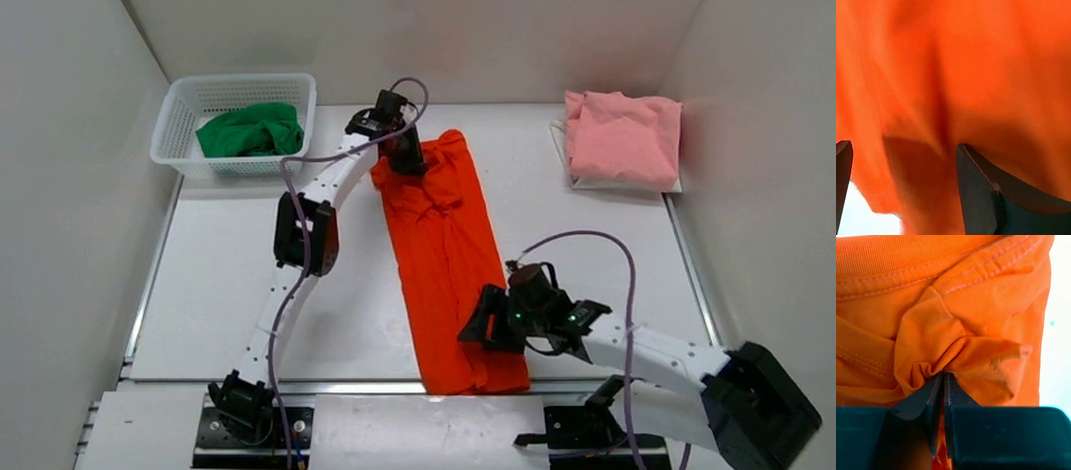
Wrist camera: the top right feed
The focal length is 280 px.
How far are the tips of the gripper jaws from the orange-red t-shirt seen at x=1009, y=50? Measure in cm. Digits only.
7.3
